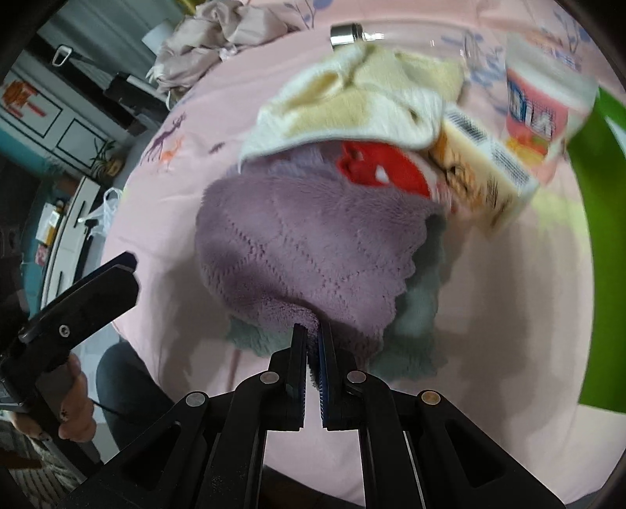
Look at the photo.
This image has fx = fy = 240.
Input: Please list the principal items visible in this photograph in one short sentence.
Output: Several folded cloths, a small box, a plastic container, a clear bottle and black gripper jaws are visible, along with part of a person's hand.
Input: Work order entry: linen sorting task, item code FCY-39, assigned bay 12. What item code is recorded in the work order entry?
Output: FCY-39
Input: Where along the depth axis is the purple towel @ [313, 251], counting from the camera, in inches?
Output: I'd say 4.4 inches.
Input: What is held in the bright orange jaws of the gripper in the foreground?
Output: The jaws are black, not orange; they are at a purple cloth.
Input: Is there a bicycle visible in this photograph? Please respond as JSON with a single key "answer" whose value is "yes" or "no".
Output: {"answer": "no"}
